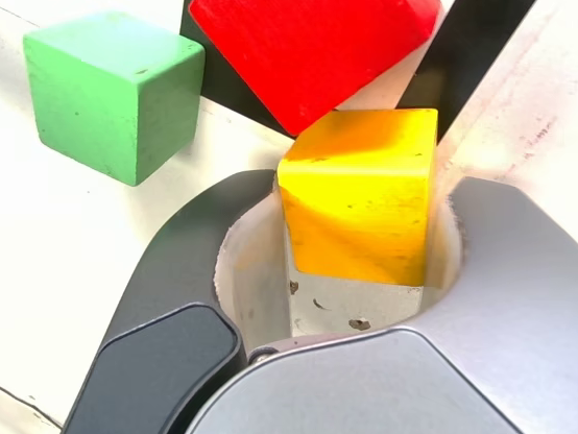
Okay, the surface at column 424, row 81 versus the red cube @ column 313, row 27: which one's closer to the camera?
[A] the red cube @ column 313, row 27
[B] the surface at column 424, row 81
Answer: A
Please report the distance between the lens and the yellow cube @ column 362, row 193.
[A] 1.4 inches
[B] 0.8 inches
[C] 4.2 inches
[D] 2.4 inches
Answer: C
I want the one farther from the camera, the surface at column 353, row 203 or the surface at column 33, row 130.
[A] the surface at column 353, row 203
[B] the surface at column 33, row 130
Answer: B
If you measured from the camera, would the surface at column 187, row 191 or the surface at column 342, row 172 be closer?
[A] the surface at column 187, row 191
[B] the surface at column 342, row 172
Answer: B
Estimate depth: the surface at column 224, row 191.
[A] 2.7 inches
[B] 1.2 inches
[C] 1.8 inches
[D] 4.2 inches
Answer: D
